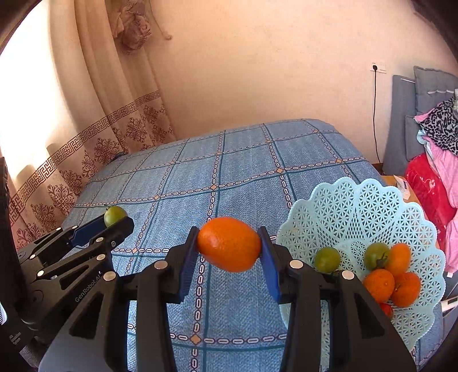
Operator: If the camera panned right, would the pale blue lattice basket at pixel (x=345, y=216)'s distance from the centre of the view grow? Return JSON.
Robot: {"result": "no"}
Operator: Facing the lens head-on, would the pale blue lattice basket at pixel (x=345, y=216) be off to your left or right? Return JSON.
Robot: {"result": "left"}
